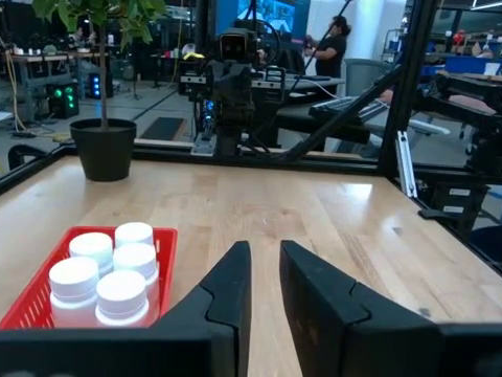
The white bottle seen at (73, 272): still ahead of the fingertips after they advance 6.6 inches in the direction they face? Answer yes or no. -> No.
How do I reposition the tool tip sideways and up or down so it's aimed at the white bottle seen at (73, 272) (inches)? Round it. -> It needs 5 inches to the left and 4 inches down.
